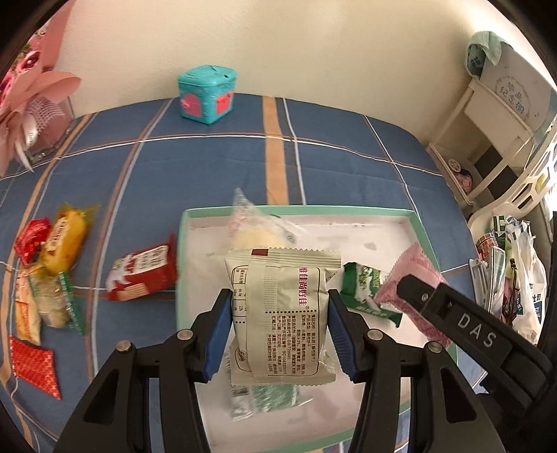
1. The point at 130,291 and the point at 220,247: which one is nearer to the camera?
the point at 130,291
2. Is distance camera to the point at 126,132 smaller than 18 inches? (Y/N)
Y
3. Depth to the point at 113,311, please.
6.2 inches
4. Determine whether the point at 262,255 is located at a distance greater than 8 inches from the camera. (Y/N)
N
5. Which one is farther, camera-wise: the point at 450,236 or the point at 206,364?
the point at 450,236
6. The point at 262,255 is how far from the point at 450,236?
14.8 inches
